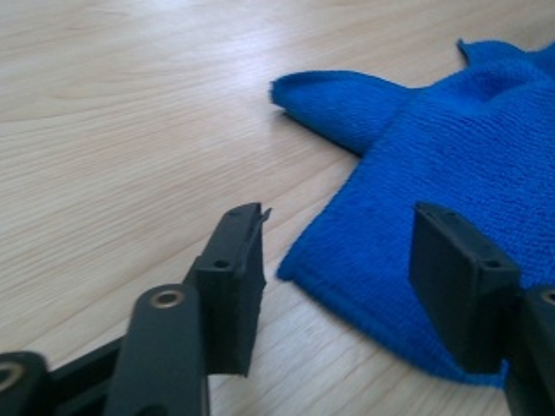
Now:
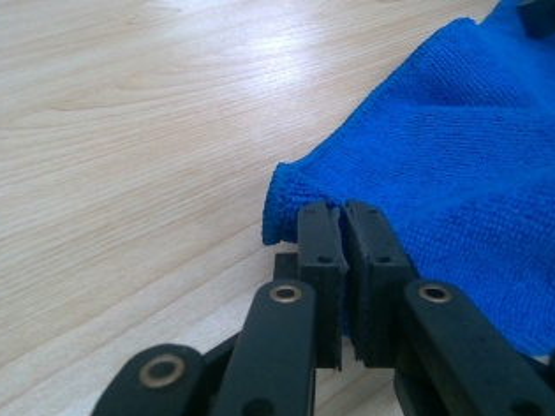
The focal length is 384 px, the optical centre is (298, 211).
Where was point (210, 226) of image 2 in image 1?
[150, 245]
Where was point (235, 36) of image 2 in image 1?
[184, 41]
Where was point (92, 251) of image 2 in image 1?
[15, 278]
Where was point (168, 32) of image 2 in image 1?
[112, 38]
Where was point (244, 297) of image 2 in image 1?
hidden
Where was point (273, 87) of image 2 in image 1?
[224, 93]
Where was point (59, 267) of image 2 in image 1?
out of view
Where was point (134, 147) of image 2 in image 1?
[70, 161]
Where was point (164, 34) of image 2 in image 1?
[108, 39]
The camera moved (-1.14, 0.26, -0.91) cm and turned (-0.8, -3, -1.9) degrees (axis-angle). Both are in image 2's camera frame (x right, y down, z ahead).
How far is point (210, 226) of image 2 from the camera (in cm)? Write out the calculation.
In image 1: (150, 245)
Lens distortion: small
Corrected for the turn = (150, 245) rotated by (0.8, 3, 1.9) degrees = (172, 235)
Parallax in x = 172 - 210 = -38 px
Pixels from centre = 172 - 298 = -126 px
Depth = (focal length * move right - pixels from centre * move ahead) / parallax = (384 * (-1.14) - (-126) * (-0.91)) / (-38) = (-437.76 - 114.66) / (-38) = -552.42 / (-38) = 14.5 cm
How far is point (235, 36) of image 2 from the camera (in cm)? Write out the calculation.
In image 1: (184, 41)
Lens distortion: small
Corrected for the turn = (184, 41) rotated by (0.8, 3, 1.9) degrees = (211, 34)
Parallax in x = 211 - 235 = -24 px
Pixels from centre = 211 - 298 = -87 px
Depth = (focal length * move right - pixels from centre * move ahead) / parallax = (384 * (-1.14) - (-87) * (-0.91)) / (-24) = (-437.76 - 79.17) / (-24) = -516.93 / (-24) = 21.5 cm
